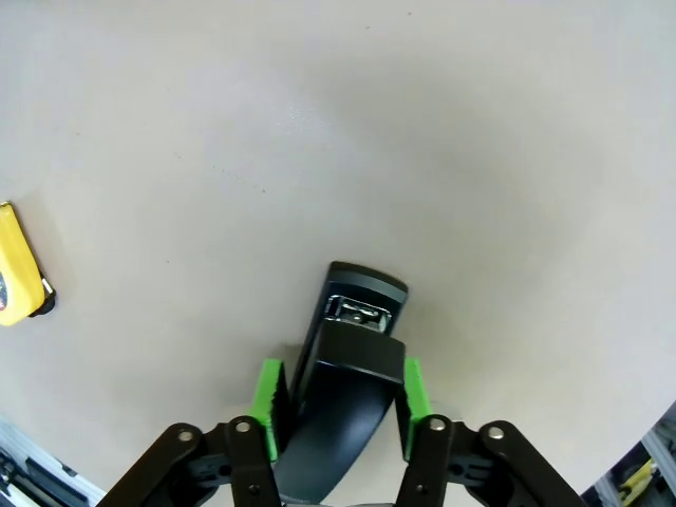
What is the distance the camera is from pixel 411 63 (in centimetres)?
12.2

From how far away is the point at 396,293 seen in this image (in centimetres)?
14.6

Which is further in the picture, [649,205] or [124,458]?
[124,458]

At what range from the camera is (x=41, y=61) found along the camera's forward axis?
12.6cm

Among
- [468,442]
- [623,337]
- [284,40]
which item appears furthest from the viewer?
[623,337]

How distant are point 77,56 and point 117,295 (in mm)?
116

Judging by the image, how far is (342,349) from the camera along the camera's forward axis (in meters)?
0.111

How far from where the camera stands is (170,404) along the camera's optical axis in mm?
188

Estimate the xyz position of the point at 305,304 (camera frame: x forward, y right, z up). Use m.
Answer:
(0.158, -0.014, -0.017)

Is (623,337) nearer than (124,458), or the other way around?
(623,337)

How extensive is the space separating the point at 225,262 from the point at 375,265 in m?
0.061

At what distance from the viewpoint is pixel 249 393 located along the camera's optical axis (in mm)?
179

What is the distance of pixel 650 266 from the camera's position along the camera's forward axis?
0.140 m

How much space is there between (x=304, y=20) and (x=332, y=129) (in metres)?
0.043

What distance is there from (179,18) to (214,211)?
8.1 cm

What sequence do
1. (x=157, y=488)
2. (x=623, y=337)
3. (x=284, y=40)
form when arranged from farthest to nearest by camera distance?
1. (x=623, y=337)
2. (x=284, y=40)
3. (x=157, y=488)

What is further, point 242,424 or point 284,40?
point 284,40

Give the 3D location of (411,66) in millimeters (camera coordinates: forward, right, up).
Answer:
(122, 26, 70)

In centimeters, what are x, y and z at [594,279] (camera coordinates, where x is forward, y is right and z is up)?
(14.4, 11.4, -0.7)

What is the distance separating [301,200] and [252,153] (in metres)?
0.026

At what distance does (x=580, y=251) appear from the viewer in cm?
14.1

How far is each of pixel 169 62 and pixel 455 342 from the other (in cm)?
16.7

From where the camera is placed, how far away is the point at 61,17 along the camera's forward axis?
11.8 cm
